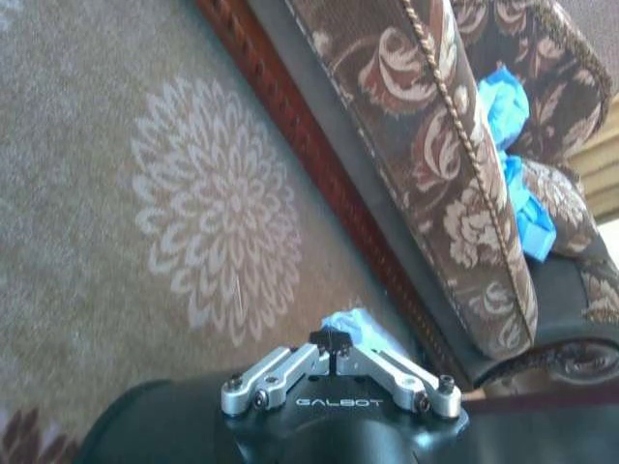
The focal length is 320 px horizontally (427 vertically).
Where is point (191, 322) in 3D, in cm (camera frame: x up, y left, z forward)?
(-11.3, 21.1, 54.6)

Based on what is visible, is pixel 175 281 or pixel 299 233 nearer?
pixel 175 281

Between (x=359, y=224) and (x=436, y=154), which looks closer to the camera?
(x=436, y=154)

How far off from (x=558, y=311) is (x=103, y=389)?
130.6cm

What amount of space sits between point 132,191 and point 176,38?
0.976 ft

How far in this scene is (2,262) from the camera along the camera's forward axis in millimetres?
365

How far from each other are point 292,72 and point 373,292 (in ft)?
2.226

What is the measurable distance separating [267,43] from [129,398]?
0.532 metres

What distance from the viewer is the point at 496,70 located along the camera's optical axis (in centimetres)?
110.6

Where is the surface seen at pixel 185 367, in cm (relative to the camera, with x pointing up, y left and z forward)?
(-16.4, 21.2, 52.0)

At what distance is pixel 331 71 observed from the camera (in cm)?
57.1

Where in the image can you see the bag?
[354, 324]

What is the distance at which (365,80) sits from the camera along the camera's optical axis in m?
0.572

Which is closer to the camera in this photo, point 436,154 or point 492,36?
point 436,154

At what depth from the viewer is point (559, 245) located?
1079mm

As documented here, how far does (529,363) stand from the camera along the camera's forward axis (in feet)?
3.811

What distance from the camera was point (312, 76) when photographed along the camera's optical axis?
658 millimetres

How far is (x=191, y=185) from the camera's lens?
1.992 feet
